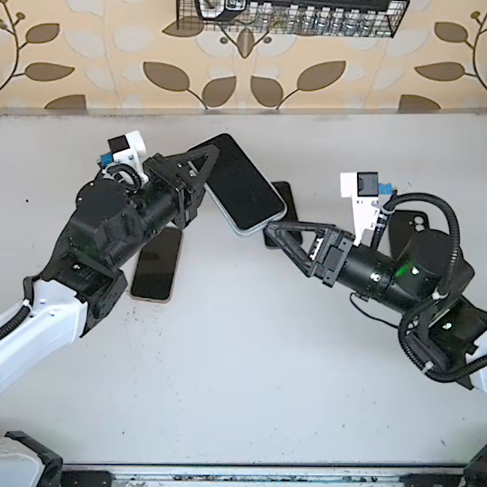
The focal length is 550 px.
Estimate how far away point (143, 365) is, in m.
0.888
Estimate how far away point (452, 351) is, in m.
0.584
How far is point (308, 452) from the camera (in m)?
0.800
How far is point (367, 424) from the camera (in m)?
0.817
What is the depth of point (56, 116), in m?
1.225
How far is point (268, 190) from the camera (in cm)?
71.3
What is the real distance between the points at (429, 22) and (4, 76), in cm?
88.8
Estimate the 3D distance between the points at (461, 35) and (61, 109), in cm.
86.6
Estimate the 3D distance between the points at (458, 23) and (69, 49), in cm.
78.6
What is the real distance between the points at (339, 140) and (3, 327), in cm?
87.0
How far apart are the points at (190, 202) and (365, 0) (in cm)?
41.6
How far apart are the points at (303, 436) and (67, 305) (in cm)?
44.8
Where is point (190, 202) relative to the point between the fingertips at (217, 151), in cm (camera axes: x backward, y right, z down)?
4.7, -3.4, 6.7
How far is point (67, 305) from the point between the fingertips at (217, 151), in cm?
28.8
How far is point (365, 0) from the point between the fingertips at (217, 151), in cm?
33.3
